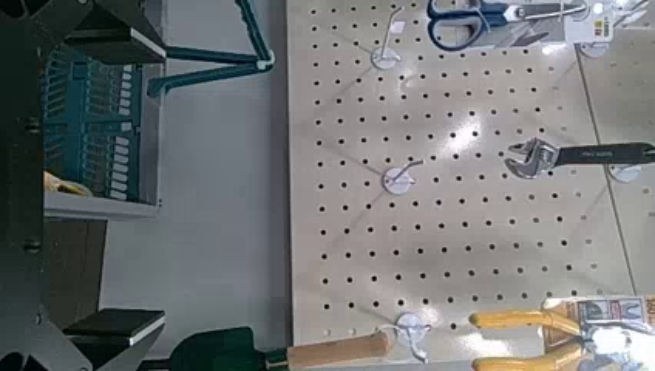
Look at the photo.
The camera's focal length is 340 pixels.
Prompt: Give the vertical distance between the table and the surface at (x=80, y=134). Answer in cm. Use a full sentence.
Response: The surface at (x=80, y=134) is 15 cm above the table.

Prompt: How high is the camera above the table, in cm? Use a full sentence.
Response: The lens's height over the table is 44 cm.

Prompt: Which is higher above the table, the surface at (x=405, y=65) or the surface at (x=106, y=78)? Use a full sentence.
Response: The one that's higher is the surface at (x=106, y=78).

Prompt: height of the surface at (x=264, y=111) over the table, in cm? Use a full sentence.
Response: The surface at (x=264, y=111) is 0 cm above the table.

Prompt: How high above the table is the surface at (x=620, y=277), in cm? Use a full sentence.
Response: The surface at (x=620, y=277) is 2 cm above the table.

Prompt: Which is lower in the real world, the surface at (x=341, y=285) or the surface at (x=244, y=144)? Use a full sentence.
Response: Of the surface at (x=341, y=285) and the surface at (x=244, y=144), the surface at (x=244, y=144) is lower.

